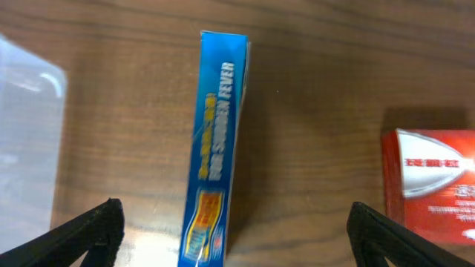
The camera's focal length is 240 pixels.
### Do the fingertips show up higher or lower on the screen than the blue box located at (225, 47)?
In the picture, the fingertips appear lower than the blue box located at (225, 47).

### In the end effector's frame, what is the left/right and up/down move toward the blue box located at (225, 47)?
Move 0.6 cm left and 6.0 cm up.

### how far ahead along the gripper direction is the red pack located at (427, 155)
Something like 8.9 cm.

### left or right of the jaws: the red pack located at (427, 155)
Should be right.

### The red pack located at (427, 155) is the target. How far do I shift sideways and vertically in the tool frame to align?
Shift 14.8 cm right and 2.1 cm down.

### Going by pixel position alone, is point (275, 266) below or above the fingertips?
In the image, point (275, 266) is below the fingertips.

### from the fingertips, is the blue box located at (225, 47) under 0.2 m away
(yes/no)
Yes.

